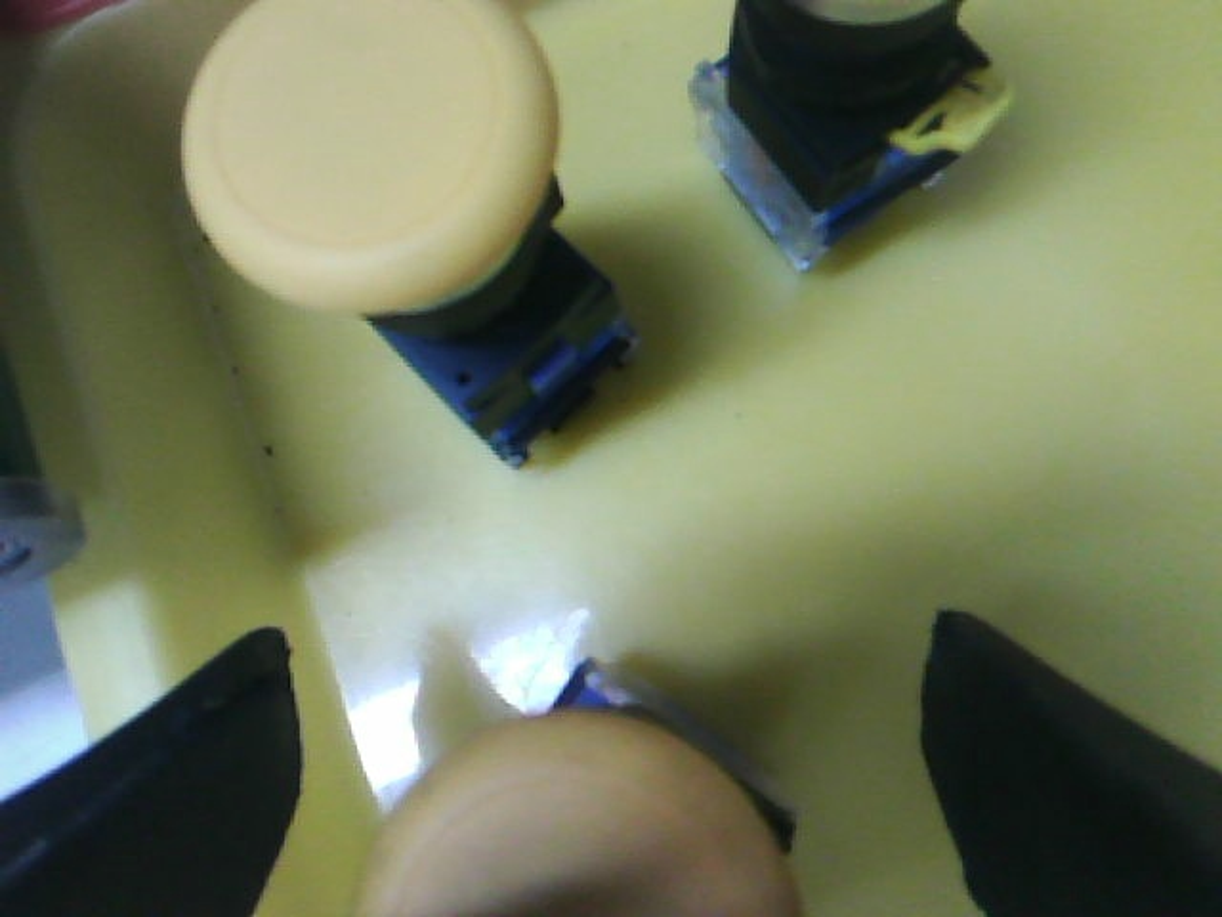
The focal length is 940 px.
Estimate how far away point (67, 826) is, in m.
0.07
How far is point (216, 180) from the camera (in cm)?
9.3
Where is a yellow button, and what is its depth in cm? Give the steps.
Position in the image: (371, 138)
Endpoints: (184, 157), (552, 157)
Apparent size = 552 - 184 = 368 px
Real size ≈ 3.7 cm
Distance = focal length × real size / apparent size = 940 × 3.7 / 368 = 9.5 cm
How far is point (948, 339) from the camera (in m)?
0.16
